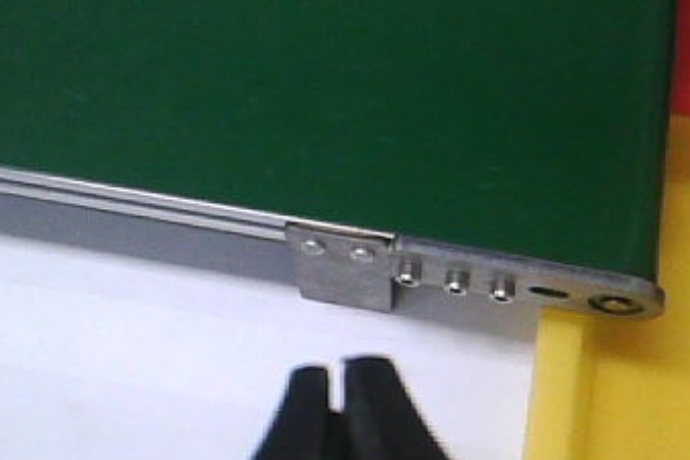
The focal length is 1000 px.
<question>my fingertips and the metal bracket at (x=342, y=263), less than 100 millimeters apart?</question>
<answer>no</answer>
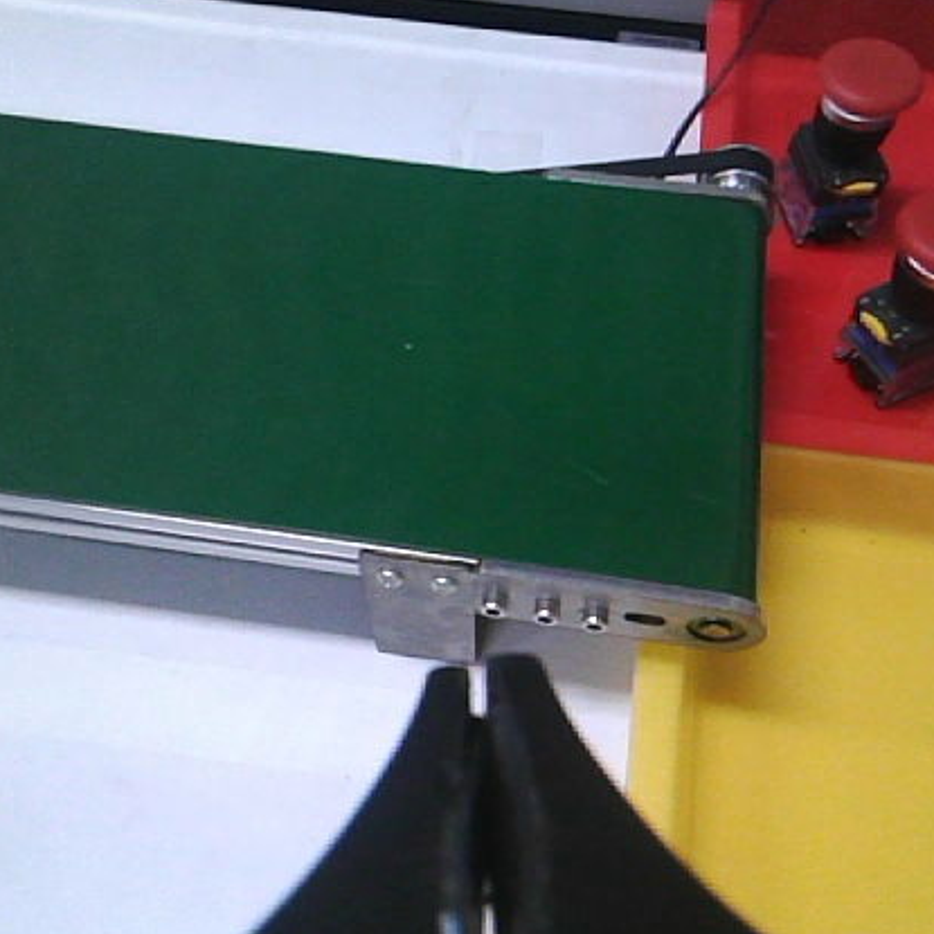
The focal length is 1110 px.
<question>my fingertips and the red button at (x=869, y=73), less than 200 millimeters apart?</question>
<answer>no</answer>
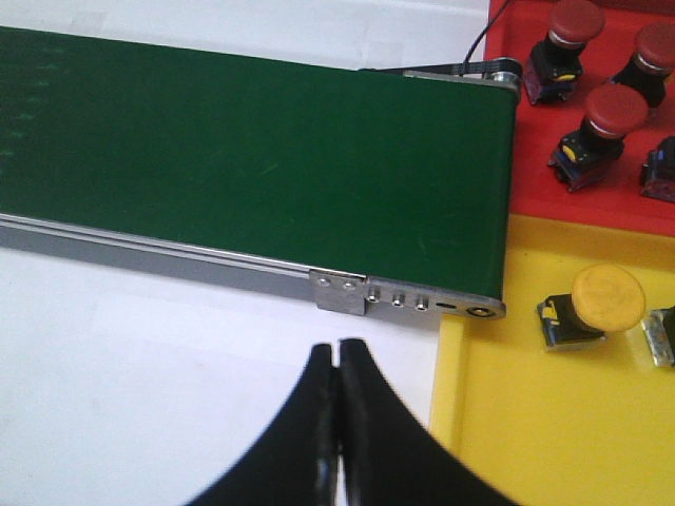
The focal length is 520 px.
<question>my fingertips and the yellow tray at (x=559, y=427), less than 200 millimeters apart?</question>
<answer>no</answer>
